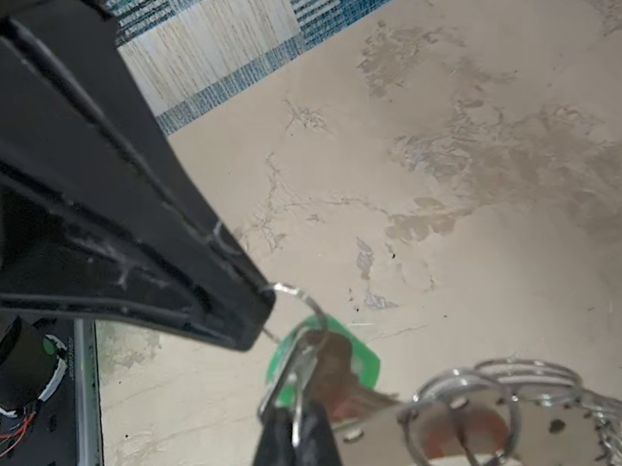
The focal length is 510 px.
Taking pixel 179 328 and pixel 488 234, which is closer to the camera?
pixel 179 328

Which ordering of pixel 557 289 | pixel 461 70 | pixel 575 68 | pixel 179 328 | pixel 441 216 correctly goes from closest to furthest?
1. pixel 179 328
2. pixel 557 289
3. pixel 441 216
4. pixel 575 68
5. pixel 461 70

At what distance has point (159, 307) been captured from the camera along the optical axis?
118 millimetres

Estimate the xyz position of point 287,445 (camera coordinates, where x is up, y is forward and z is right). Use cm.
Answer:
(-3.1, 8.8, -0.4)

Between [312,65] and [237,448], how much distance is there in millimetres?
425

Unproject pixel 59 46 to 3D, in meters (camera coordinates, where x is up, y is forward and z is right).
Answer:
(0.037, 0.103, -0.053)

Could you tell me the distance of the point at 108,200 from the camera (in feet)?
0.33

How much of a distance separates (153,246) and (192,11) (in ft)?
2.03

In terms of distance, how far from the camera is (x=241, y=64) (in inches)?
28.17

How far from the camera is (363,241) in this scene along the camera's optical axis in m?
0.46

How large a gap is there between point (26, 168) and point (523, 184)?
412 mm

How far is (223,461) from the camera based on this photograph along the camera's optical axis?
1.298ft

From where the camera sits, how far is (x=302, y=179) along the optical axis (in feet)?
1.74

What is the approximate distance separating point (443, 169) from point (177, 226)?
0.40 m

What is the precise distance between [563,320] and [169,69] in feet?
1.81

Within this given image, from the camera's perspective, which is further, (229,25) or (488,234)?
(229,25)

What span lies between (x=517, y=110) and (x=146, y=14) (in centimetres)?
45.6

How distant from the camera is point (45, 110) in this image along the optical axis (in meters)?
0.10

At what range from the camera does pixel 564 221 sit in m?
0.40

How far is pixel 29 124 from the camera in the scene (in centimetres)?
9.4

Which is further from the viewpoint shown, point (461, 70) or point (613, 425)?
point (461, 70)

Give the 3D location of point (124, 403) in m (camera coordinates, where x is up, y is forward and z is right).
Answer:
(-0.131, 0.453, -0.157)

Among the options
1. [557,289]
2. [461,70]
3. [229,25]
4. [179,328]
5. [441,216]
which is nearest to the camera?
[179,328]
